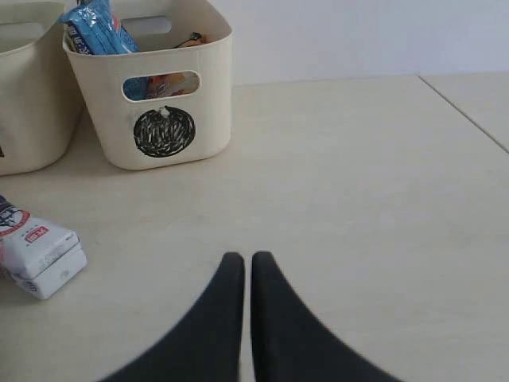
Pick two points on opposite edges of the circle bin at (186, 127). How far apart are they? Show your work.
Physical size ~ 15.7 cm
Opposite edges: (79, 84), (231, 84)
Size in the image = 231 - 79 = 152 px
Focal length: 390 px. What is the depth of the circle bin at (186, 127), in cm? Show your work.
Depth = focal length * physical size / size in the image = 390 * 15.7 / 152 = 40.3 cm
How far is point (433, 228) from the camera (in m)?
0.381
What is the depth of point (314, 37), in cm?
62.8
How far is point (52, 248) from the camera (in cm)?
31.2
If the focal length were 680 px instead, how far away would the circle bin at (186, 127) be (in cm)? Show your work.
Depth = focal length * physical size / size in the image = 680 * 15.7 / 152 = 70.2 cm
